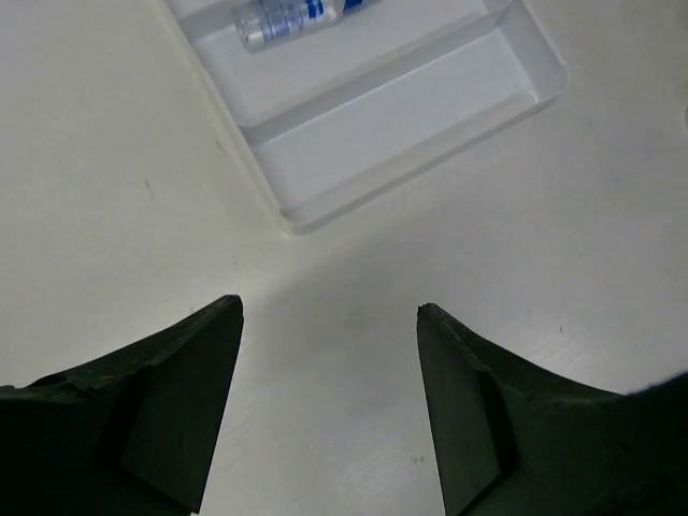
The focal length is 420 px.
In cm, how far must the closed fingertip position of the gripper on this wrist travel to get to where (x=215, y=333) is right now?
4.2

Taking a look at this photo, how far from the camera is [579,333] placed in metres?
0.364

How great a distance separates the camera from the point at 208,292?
324 mm

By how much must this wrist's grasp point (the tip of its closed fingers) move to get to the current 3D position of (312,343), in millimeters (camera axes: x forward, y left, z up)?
(181, 19, -47)

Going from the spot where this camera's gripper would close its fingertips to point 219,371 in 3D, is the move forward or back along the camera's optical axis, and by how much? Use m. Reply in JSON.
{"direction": "back", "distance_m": 0.023}

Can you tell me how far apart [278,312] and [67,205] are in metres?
0.179

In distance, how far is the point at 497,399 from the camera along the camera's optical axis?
0.238 feet

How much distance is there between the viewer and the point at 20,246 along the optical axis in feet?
1.010

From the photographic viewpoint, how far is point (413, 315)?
13.56 inches

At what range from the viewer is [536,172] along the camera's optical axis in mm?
376

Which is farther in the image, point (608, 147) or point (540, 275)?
point (608, 147)

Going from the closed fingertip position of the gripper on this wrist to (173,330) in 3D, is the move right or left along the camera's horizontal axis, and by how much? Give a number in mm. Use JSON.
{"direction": "left", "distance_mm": 38}

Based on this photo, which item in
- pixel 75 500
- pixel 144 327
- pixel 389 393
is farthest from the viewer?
pixel 389 393

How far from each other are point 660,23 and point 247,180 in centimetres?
43.2

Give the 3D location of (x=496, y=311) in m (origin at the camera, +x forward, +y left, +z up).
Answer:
(0.356, -0.128, -0.042)

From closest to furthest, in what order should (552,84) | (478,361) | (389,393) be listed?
1. (478,361)
2. (389,393)
3. (552,84)

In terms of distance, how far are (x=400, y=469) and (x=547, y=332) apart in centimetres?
16.8

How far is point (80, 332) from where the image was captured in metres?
0.307

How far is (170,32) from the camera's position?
34.0 centimetres

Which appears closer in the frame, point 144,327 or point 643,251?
point 144,327

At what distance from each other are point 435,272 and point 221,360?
0.824 feet

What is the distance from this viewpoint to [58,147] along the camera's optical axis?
1.048 feet

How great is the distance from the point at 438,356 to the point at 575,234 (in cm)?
31.9

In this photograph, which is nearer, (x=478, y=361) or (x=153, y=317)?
(x=478, y=361)

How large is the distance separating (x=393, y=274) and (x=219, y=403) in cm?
23.6

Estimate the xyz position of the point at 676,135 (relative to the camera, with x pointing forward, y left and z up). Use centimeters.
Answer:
(40.2, -32.0, 12.1)

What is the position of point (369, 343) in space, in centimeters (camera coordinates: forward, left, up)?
(33.7, -2.0, -6.5)
